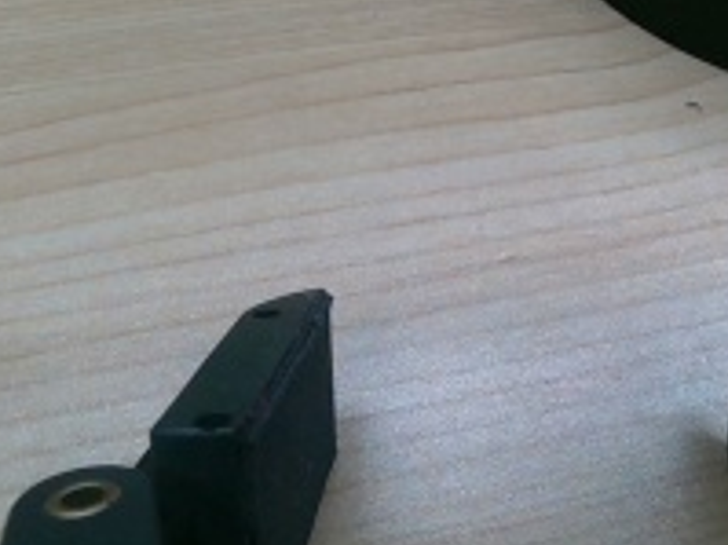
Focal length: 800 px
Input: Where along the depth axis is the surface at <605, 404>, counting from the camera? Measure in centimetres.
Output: 10.7 cm.
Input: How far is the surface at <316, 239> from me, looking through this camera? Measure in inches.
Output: 5.0 in.
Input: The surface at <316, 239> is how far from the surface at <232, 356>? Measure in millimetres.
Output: 50 mm.
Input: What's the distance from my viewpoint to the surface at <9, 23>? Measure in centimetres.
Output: 16.2 cm.
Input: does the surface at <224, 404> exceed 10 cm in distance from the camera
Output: No.
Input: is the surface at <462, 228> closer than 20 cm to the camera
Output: Yes.
